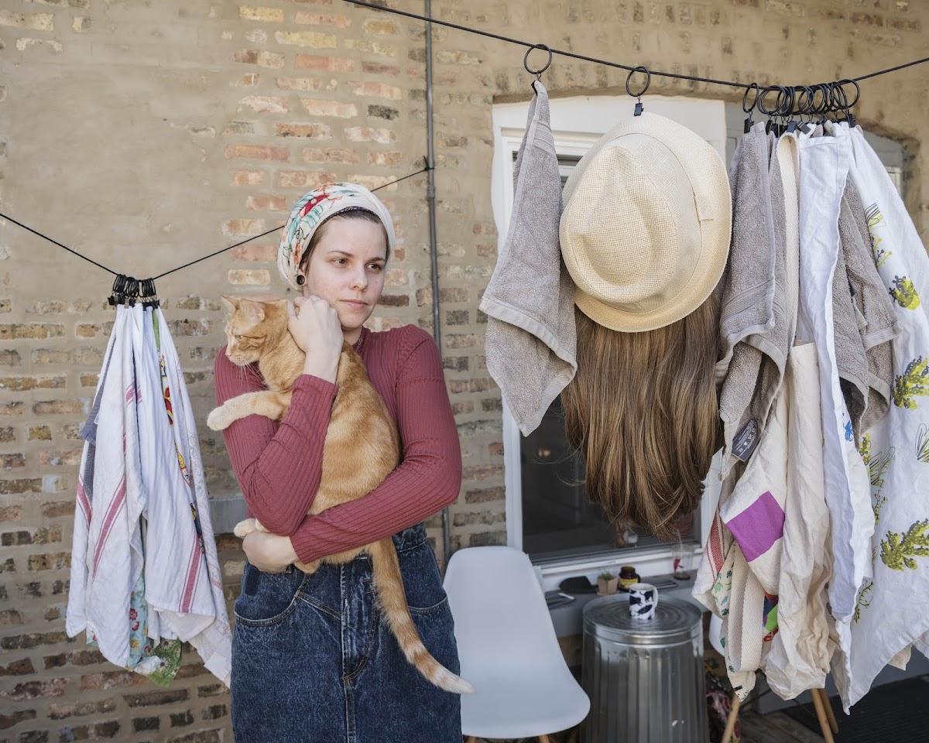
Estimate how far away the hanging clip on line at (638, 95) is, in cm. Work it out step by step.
Opposite edges: (646, 67), (633, 115)
Actual size ≈ 10.1 cm
Size in pixels = √((646 - 633)² + (115 - 67)²) = 50 px
Focal length ≈ 710 px
Distance from the camera = focal length · actual size / size in pixels = 710 · 10.1 / 50 = 143.4 cm
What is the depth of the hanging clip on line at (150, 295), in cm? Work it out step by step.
Opposite edges: (147, 278), (154, 308)
Actual size ≈ 9.3 cm
Size in pixels = √((154 - 147)² + (308 - 278)²) = 31 px
Distance from the camera = focal length · actual size / size in pixels = 710 · 9.3 / 31 = 213.0 cm
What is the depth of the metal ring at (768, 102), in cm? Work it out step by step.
Opposite edges: (770, 85), (770, 116)
Actual size ≈ 6.8 cm
Size in pixels = 116 - 85 = 31 px
Distance from the camera = focal length · actual size / size in pixels = 710 · 6.8 / 31 = 155.7 cm
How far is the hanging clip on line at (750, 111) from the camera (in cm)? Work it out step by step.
Opposite edges: (753, 82), (745, 133)
Actual size ≈ 11.2 cm
Size in pixels = √((753 - 745)² + (133 - 82)²) = 52 px
Distance from the camera = focal length · actual size / size in pixels = 710 · 11.2 / 52 = 152.9 cm
